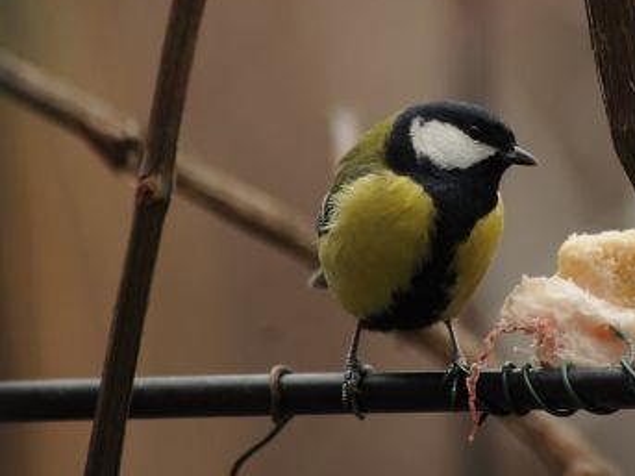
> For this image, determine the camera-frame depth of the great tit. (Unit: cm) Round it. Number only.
54
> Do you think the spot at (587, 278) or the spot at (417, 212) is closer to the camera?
spot at (587, 278)
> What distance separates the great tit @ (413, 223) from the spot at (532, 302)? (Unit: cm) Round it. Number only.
9
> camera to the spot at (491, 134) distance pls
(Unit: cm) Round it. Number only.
57
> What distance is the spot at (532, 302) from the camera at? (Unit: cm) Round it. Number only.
46
